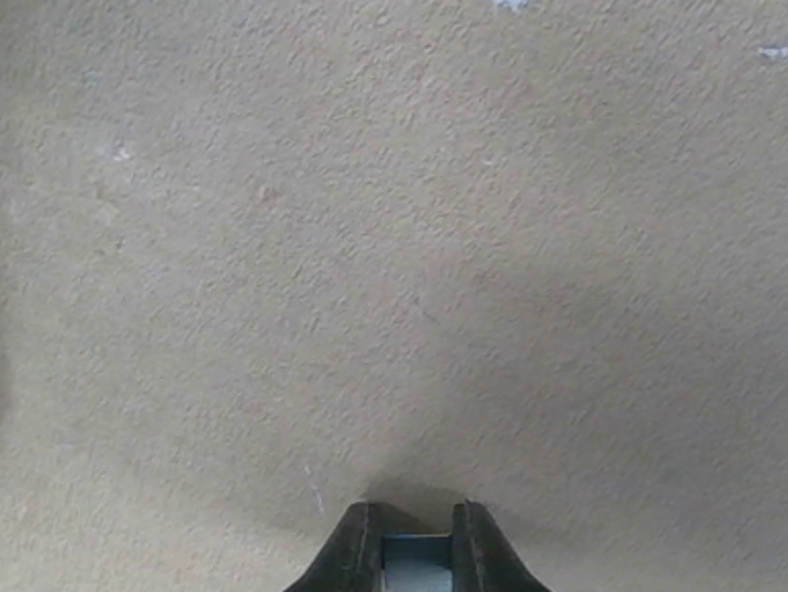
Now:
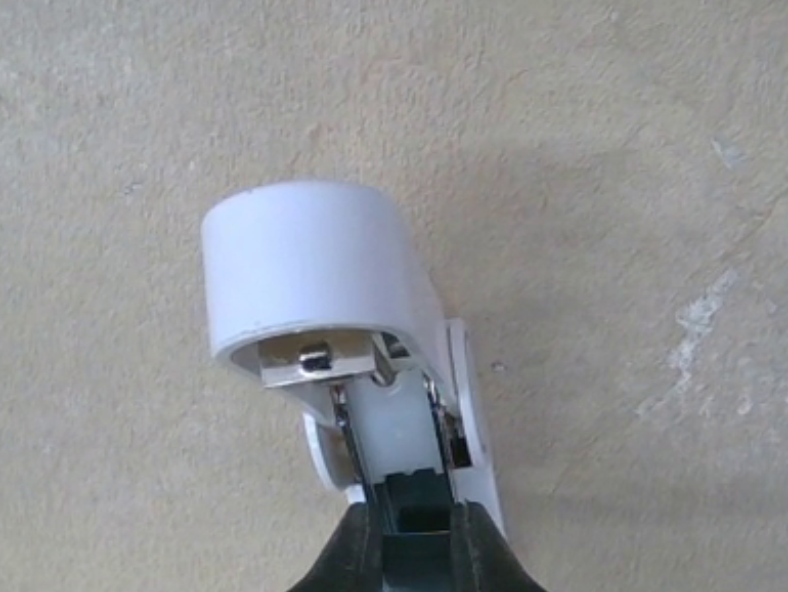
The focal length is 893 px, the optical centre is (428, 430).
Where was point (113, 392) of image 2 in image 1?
out of view
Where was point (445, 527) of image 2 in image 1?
on the gripper
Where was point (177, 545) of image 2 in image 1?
out of view
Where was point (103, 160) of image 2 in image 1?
out of view
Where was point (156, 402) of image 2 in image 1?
out of view
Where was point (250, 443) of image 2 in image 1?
out of view
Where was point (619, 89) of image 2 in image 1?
out of view
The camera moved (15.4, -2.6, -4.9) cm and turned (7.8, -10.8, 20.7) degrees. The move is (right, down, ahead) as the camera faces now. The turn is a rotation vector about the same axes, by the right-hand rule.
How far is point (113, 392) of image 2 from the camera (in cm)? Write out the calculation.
Same point in image 1: out of view, so can't triangulate
Estimated depth ≈ 16.8 cm
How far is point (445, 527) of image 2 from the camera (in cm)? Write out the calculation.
Same point in image 1: it moves with the camera, so can't triangulate
Estimated depth ≈ 14.9 cm
